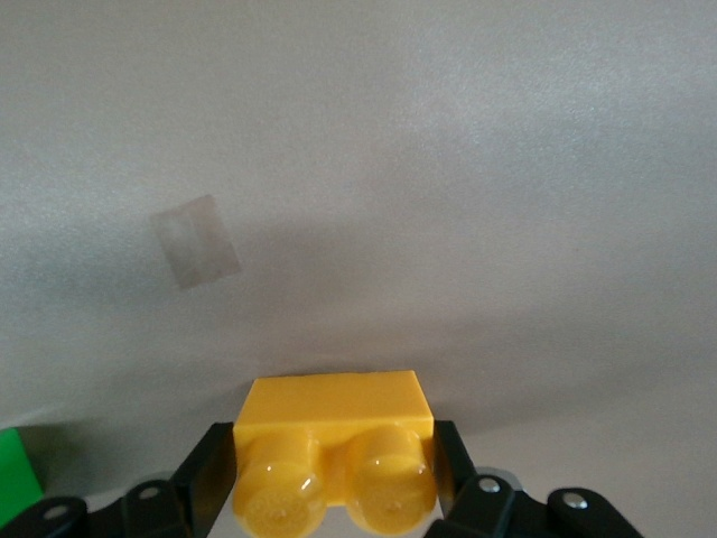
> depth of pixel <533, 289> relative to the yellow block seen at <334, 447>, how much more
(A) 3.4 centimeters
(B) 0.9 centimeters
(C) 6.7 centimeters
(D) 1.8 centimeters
A
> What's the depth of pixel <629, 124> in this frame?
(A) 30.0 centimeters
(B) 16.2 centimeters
B
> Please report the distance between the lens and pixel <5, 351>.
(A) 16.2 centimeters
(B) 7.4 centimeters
A
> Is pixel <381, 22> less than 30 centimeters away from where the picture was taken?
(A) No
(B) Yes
B
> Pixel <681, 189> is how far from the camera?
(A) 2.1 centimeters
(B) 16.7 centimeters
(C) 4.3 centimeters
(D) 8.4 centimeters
B
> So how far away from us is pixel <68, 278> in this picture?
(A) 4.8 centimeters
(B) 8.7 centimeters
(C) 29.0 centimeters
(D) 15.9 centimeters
D
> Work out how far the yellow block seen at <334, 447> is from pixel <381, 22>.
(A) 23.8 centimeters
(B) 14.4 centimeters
B
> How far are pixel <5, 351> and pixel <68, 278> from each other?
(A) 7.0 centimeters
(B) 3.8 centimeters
B
